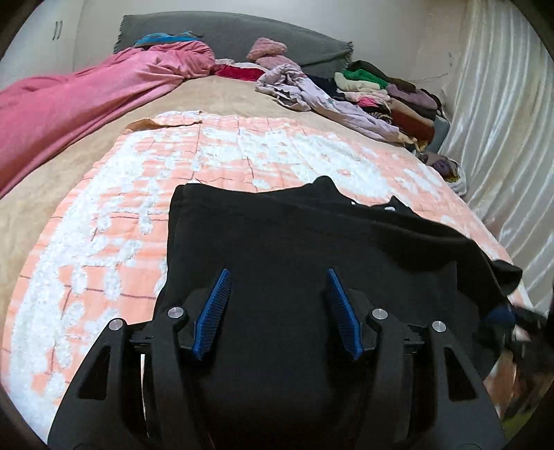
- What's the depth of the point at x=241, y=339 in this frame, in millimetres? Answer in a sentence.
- The point at x=241, y=339 sits about 100 mm away.
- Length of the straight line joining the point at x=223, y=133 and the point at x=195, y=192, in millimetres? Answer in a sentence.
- That's roughly 237 mm.
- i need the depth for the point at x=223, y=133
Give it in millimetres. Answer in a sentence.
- It's about 362 mm away.
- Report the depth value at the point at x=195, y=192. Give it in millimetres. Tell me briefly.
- Looks like 171 mm.
